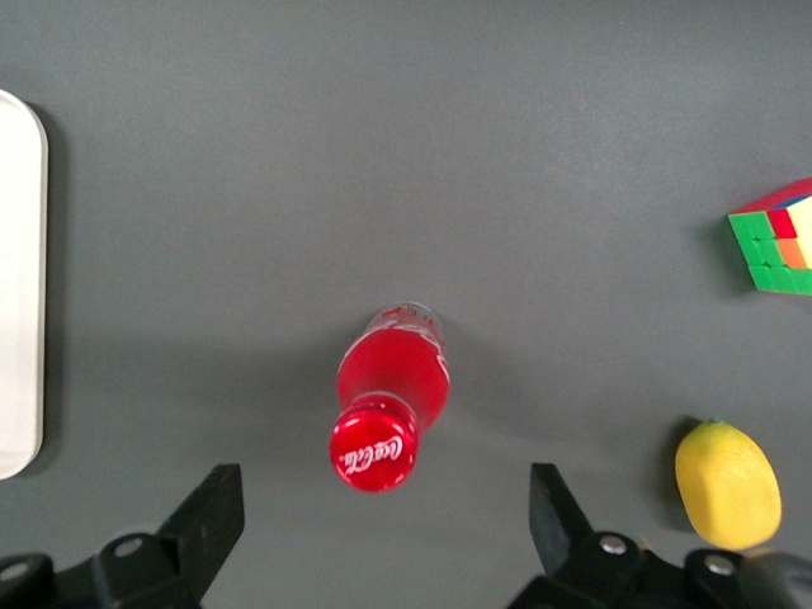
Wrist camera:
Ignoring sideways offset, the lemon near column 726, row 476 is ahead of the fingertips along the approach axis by 14 cm.
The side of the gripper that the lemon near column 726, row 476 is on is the right.
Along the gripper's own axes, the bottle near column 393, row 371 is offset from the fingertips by 0 cm right, 2 cm up and 5 cm forward.
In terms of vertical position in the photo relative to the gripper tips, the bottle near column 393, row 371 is further up.
